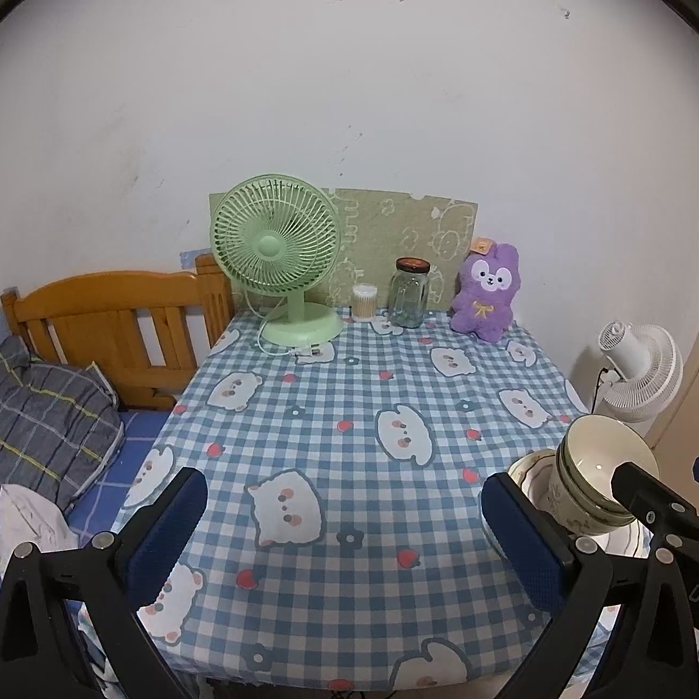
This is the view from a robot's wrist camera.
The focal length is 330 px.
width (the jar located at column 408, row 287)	3.2 inches
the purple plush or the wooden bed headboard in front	the purple plush
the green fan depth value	17.9 inches
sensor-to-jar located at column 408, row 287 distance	25.4 inches
